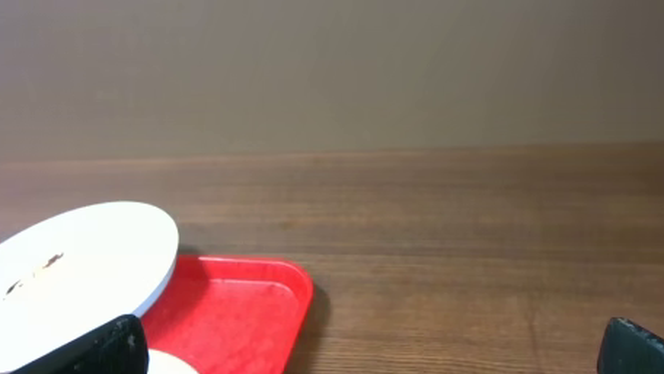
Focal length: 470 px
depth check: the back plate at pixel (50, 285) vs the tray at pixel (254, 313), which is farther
back plate
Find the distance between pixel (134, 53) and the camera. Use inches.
24.2
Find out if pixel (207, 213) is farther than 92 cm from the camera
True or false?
false
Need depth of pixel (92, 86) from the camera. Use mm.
651
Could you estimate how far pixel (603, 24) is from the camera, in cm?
48.5
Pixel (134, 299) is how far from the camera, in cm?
36.8
